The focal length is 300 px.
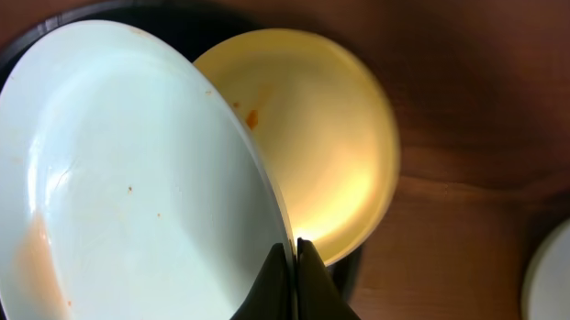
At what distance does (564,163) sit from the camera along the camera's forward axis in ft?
0.842

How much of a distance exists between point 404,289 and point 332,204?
96 mm

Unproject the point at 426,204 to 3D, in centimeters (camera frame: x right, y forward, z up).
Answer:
(12.3, 25.8, -3.9)

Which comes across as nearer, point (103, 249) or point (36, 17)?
point (103, 249)

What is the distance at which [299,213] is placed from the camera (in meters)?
0.251

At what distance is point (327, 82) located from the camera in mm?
242

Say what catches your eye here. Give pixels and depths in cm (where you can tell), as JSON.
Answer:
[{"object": "light blue plate", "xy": [131, 176]}, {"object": "yellow plate", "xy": [314, 130], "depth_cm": 24.9}]

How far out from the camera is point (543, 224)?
25.4 cm

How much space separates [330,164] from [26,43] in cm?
30.4

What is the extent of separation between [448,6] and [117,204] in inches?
12.07

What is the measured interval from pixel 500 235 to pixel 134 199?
0.285 metres

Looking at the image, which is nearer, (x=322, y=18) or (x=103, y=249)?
(x=103, y=249)

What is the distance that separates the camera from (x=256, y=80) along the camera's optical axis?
0.812ft

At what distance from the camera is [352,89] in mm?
241

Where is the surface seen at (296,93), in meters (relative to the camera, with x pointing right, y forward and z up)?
(0.009, 0.247, 0.055)

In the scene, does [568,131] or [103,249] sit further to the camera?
[568,131]

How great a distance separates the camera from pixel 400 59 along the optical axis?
0.266 m

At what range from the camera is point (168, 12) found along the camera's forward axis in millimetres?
261
